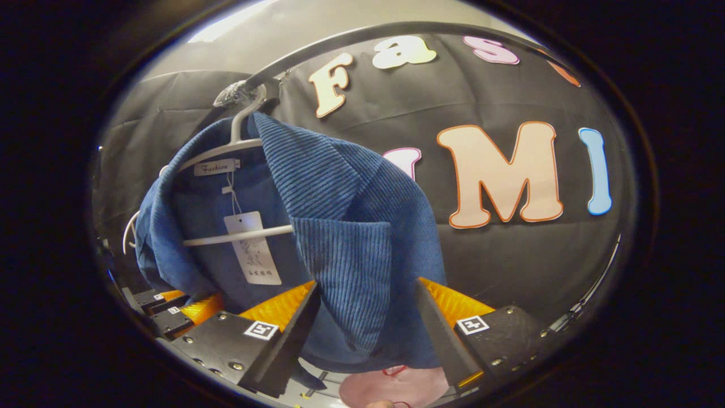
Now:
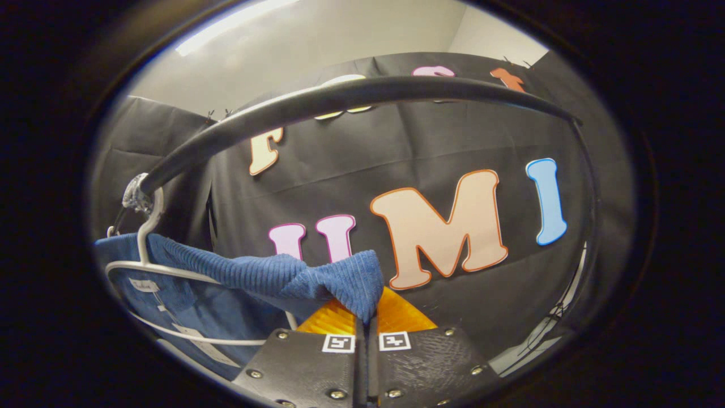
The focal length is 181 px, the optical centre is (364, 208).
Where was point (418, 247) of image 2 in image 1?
[481, 183]
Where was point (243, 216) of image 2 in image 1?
hidden
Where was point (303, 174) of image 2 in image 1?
[372, 113]
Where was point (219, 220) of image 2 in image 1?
hidden
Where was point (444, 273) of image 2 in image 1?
[503, 217]
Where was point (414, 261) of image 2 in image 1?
[475, 198]
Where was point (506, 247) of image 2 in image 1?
[562, 203]
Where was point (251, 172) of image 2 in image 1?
[318, 115]
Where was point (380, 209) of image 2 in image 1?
[446, 142]
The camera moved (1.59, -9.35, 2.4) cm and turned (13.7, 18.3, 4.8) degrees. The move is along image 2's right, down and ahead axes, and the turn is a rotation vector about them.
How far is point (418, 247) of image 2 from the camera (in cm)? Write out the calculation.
In image 1: (481, 183)
Lens distortion: too large to triangulate
Depth by eye ≈ 42.7 cm
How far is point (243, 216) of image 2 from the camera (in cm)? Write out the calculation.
In image 1: hidden, so can't triangulate
Depth by eye ≈ 57.5 cm
